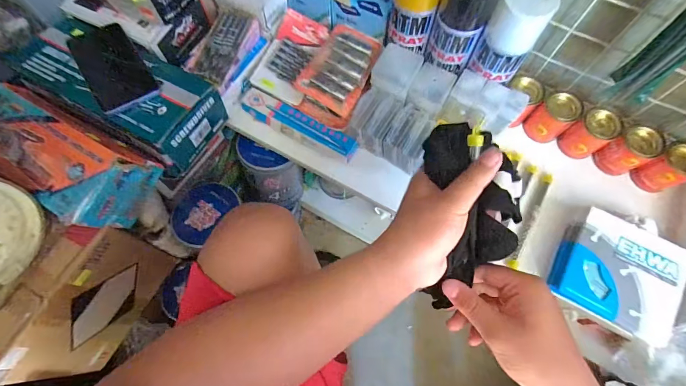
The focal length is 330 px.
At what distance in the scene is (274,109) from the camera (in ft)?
1.781

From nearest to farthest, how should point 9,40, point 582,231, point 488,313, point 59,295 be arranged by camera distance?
point 488,313 < point 59,295 < point 582,231 < point 9,40

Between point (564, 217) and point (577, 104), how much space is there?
16.5cm

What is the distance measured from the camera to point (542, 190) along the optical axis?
500 mm

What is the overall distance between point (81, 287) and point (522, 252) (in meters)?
0.591

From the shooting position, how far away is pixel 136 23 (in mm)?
506

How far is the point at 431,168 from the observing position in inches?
12.03

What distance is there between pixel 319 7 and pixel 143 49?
0.279 metres

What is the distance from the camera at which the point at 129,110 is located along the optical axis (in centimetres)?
43.9

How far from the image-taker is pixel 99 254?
428mm

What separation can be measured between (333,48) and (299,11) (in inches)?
4.30

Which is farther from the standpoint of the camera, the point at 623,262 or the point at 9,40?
the point at 9,40

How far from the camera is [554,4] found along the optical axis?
37.4 centimetres

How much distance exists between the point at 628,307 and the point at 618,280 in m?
0.033

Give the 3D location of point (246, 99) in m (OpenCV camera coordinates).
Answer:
(-0.155, -0.152, 0.538)

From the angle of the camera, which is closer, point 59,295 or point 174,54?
point 59,295

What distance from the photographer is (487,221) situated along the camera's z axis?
310 millimetres

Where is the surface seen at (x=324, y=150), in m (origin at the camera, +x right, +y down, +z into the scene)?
(-0.029, -0.068, 0.534)

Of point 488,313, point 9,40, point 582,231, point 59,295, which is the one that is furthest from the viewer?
point 9,40

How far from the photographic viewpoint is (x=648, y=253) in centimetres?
42.6

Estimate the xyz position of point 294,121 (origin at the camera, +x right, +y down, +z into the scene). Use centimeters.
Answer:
(-7.9, -11.5, 53.9)

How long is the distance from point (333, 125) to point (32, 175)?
0.391 metres

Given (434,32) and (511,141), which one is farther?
(511,141)
